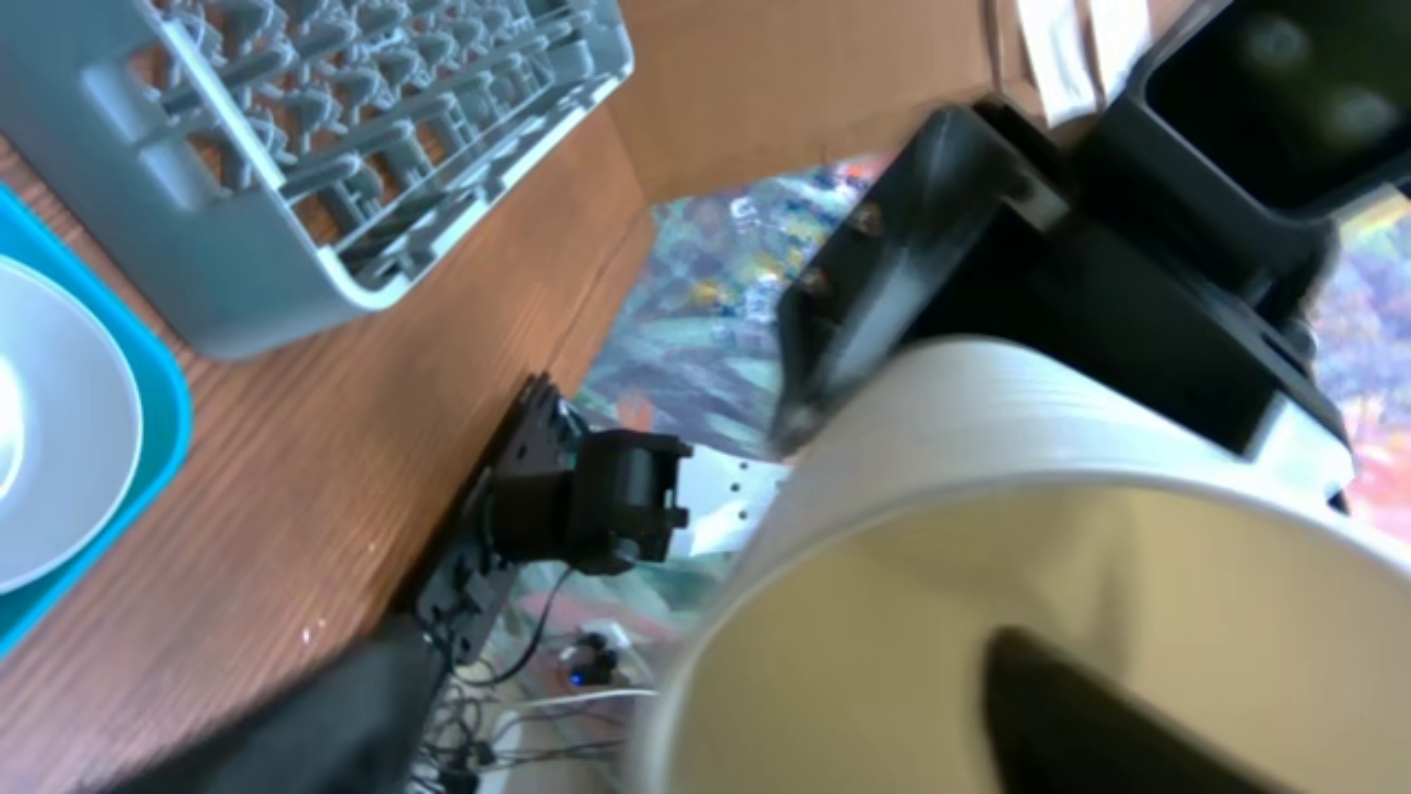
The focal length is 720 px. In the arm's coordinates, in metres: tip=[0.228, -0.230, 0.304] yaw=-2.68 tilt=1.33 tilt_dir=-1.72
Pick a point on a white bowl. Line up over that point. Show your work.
White bowl: pixel (71, 409)
Spot straight below the gripper: left of the picture
Offset right in the picture ≈ 0.044 m
Offset up in the picture ≈ 0.108 m
Picture right, in the arm's axes = (cos(yaw), sin(yaw)) = (cos(-2.68), sin(-2.68)) = (-0.895, -0.445)
Picture up, in the arm's axes = (-sin(yaw), cos(yaw)) = (0.445, -0.895)
Move = offset right * picture right + offset up * picture up = 0.044 * (-0.895, -0.445) + 0.108 * (0.445, -0.895) = (0.009, -0.116) m
Goal = tip + move = (0.228, -0.230) + (0.009, -0.116) = (0.237, -0.346) m
Length of the move = sqrt(0.009^2 + (-0.116)^2) = 0.116 m
Lined up to begin with (within 0.02 m)? 0.116 >= 0.02, so no
